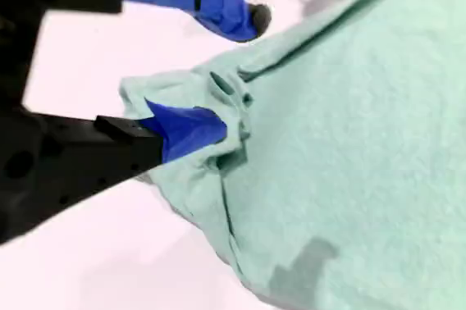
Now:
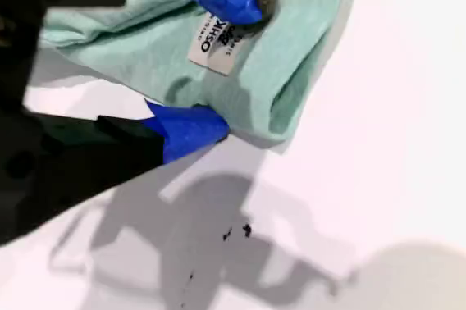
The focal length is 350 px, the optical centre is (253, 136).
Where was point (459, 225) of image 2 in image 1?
out of view
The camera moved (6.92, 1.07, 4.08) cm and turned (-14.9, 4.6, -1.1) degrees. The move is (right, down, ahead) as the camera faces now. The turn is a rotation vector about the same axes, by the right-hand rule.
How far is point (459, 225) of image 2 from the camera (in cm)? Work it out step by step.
In image 1: out of view, so can't triangulate
Estimated depth ≈ 8.9 cm
